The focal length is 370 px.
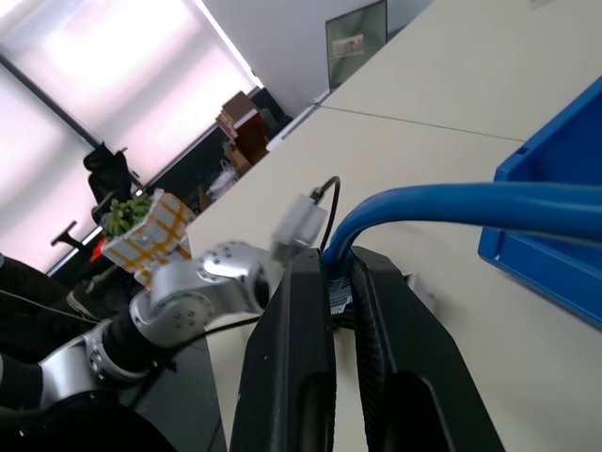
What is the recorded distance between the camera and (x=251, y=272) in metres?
0.304

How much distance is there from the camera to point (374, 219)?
0.070 metres

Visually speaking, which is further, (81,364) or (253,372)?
(81,364)

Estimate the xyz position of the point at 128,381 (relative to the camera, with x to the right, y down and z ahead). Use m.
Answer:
(-0.152, 0.140, 0.333)

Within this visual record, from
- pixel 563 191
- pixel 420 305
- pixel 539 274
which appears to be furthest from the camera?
pixel 539 274

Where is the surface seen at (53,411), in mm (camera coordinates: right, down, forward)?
(-200, 152, 302)

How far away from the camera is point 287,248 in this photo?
0.253 metres

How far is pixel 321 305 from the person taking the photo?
70 millimetres

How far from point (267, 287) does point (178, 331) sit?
9.2 centimetres

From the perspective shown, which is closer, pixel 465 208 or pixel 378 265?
pixel 465 208

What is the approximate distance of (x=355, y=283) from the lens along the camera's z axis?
0.084 m

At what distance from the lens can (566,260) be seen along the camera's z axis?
0.660 feet

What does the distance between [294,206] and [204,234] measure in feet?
1.700

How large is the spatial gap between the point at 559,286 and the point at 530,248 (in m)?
0.025

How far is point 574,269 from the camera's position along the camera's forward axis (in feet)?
0.646

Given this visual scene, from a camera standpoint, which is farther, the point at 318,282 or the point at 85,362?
the point at 85,362

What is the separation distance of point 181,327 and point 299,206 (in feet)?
0.509

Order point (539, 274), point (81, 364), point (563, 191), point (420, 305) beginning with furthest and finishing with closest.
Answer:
point (81, 364)
point (539, 274)
point (420, 305)
point (563, 191)

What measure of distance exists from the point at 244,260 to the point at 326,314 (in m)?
0.252

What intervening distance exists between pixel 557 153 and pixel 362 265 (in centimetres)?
21.5

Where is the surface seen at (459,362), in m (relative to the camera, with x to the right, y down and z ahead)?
(0.027, 0.023, 0.063)

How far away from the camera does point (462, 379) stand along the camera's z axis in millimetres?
60

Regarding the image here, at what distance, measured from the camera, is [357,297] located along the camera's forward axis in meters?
0.079
